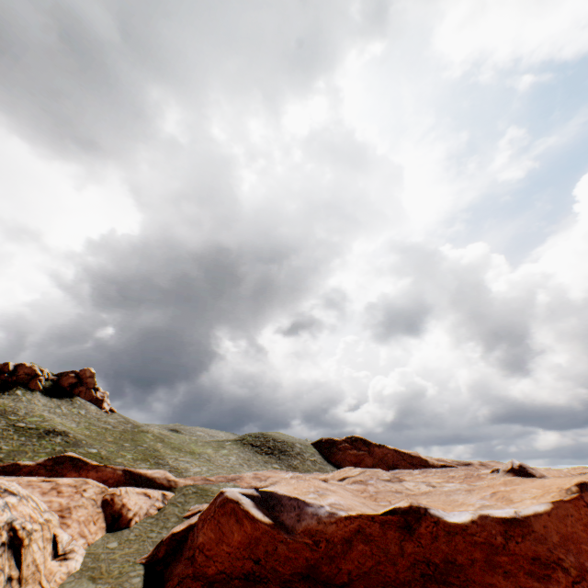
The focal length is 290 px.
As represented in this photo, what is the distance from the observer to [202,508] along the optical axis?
87.4 ft

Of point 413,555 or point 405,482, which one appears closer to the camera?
point 413,555

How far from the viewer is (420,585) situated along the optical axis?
14.8 meters

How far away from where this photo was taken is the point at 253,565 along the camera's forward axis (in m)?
16.2

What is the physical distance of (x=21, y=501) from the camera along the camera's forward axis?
16375 millimetres

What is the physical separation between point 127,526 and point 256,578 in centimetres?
1377

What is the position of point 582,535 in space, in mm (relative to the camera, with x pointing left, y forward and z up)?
(-13437, 13672, -11215)

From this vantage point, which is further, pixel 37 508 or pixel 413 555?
pixel 37 508

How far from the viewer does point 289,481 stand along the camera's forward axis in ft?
68.6

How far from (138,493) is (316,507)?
1951 centimetres

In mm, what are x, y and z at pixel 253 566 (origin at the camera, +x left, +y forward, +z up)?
(2258, 16234, -15042)

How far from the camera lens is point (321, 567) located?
603 inches

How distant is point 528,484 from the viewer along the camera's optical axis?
1825 cm

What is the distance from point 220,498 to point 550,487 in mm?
18950

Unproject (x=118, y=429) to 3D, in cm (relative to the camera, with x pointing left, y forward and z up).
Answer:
(3120, 5241, -2416)

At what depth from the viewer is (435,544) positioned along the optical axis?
1450cm

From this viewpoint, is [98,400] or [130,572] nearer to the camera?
[130,572]

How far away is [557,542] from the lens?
13273 mm

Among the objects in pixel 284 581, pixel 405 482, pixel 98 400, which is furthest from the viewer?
pixel 98 400

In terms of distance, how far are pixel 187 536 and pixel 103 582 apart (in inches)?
186

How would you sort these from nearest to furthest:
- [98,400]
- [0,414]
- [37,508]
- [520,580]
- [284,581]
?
1. [520,580]
2. [284,581]
3. [37,508]
4. [0,414]
5. [98,400]

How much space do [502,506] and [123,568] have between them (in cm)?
2280

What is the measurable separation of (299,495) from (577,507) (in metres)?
14.0
